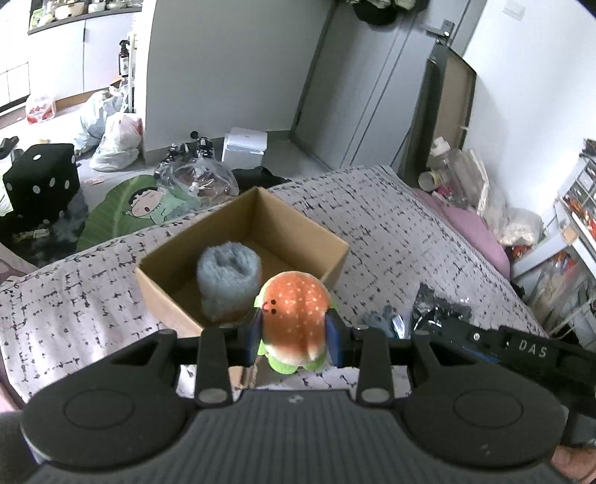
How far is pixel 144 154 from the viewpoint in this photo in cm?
114.2

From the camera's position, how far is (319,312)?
134mm

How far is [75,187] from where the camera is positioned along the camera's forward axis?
0.896 metres

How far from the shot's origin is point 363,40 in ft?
3.433

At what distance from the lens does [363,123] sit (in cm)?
125.3

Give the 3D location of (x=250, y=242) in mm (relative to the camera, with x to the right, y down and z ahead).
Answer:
(-66, -9, 416)

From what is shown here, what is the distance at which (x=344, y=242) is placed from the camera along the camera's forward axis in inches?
13.03

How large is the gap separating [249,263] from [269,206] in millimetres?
93

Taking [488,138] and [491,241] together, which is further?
[488,138]

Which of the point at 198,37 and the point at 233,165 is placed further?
the point at 233,165

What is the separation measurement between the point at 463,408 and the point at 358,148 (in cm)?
143.1

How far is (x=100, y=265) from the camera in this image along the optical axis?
12.34 inches

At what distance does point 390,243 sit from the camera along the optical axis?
19.81 inches

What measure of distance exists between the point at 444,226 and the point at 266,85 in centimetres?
119.3

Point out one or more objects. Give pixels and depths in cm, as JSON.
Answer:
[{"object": "burger plush", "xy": [294, 315], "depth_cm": 13.1}]

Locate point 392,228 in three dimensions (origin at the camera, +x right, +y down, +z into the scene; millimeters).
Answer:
(199, -41, 536)

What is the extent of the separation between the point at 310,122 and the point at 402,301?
1381mm

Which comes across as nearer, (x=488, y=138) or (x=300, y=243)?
(x=300, y=243)
